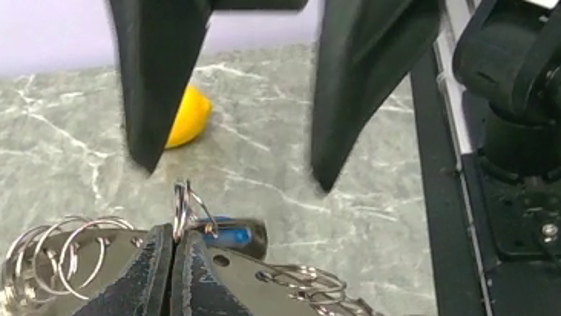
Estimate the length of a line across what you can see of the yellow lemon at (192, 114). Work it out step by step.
True span ≈ 5.4 cm
Edge pixels: (182, 145), (200, 94)
Span in pixels = √((200 - 182)² + (145 - 94)²) = 54 px
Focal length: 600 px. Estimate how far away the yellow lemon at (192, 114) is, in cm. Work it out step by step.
Distance from the camera = focal length · true span / span in pixels = 600 · 5.4 / 54 = 60.0 cm
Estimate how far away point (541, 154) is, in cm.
44.9
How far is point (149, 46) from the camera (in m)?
0.193
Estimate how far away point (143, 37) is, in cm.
18.9
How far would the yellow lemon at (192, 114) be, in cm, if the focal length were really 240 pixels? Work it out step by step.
Distance from the camera = focal length · true span / span in pixels = 240 · 5.4 / 54 = 24.0 cm
